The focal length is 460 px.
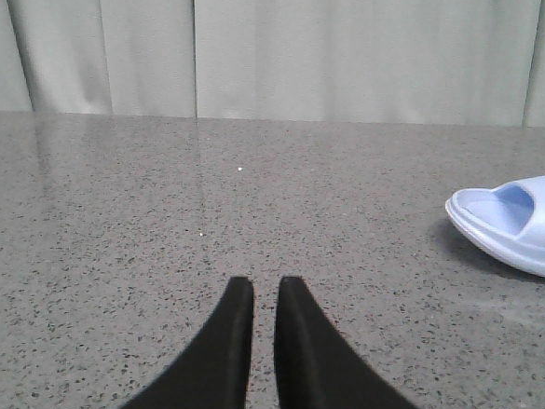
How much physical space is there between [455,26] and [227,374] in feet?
1.987

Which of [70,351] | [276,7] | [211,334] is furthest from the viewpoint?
[276,7]

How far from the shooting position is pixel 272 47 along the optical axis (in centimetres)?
59.3

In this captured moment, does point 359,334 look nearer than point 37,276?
Yes

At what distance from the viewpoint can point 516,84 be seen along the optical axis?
598mm

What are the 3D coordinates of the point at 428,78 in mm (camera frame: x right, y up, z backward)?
(205, 166, -602)

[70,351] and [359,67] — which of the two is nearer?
[70,351]

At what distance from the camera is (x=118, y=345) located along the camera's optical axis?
9.21 inches

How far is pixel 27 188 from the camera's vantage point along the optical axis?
40.7 centimetres

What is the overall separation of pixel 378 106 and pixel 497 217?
0.338 meters

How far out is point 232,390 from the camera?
69mm

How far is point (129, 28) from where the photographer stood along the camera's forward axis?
59.7 cm

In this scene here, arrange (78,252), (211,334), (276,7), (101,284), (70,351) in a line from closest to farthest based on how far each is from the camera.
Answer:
1. (211,334)
2. (70,351)
3. (101,284)
4. (78,252)
5. (276,7)

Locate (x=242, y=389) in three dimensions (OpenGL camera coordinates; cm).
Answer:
(-0.5, -2.8, -7.1)

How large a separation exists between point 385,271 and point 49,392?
0.196 metres

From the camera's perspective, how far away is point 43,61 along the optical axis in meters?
0.634

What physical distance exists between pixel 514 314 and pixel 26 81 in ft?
2.180

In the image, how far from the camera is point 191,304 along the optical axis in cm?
26.4

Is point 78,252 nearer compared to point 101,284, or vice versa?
point 101,284

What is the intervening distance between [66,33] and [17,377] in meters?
0.528

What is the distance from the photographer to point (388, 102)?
0.619 m

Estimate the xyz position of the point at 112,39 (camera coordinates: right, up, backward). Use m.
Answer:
(-0.215, 0.221, -0.606)

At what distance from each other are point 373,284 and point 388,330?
41 millimetres
